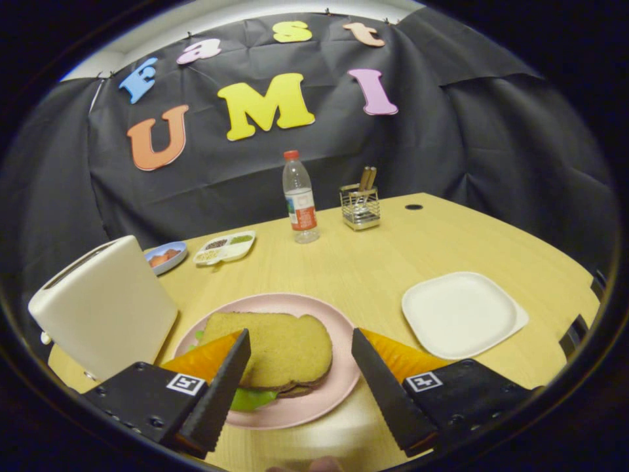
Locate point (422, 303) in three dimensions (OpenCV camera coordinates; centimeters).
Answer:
(13.8, 9.7, 23.0)

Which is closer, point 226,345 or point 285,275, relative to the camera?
point 226,345

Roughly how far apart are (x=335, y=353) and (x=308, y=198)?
0.374 meters

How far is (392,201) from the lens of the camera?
0.722 m

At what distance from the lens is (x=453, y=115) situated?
0.701m

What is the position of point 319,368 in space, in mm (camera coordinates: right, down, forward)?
(5, 128, 144)

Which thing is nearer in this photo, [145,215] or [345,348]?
[345,348]

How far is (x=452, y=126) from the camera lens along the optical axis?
0.734 meters

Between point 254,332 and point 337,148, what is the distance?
81.7 cm

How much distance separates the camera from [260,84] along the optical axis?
64.1cm

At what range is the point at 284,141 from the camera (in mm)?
760

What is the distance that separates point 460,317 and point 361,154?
0.814 m

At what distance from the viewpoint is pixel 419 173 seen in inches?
33.96

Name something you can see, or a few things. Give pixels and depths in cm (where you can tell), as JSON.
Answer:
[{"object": "pale wooden worktop", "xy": [379, 262], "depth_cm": 36.3}, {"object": "pink plate", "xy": [333, 393], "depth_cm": 13.0}, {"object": "water bottle", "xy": [299, 196]}, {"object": "wire holder", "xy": [360, 206]}, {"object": "white square tray", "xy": [461, 314], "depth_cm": 18.9}, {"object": "small blue dish", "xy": [166, 255]}]

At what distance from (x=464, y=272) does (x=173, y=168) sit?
3.250 ft

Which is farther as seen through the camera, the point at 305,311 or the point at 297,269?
the point at 297,269

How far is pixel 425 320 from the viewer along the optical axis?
202 mm

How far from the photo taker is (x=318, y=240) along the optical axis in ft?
1.686
